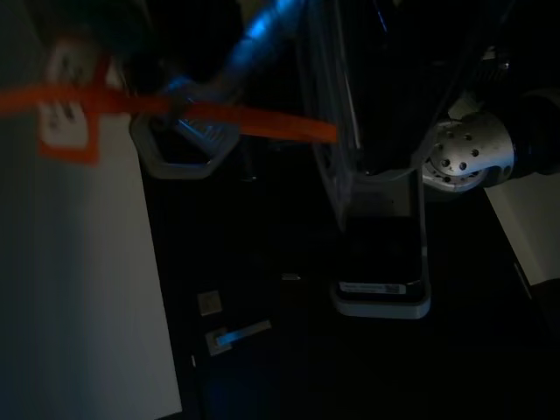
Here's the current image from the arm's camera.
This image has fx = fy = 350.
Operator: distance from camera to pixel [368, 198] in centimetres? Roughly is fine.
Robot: 21 centimeters.
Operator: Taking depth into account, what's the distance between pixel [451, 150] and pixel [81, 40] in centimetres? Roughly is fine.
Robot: 25 centimeters.
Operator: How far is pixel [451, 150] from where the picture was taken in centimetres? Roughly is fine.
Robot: 27 centimeters.
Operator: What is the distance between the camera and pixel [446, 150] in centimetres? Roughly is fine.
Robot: 27 centimeters.
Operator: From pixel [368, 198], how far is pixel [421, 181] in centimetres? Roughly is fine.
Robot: 3 centimeters.
